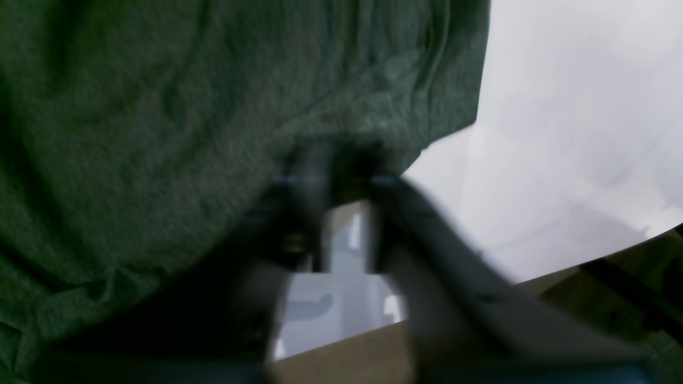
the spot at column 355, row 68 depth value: 119 mm
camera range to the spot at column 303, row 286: 178 mm
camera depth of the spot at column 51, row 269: 124 mm
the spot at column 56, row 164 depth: 112 mm
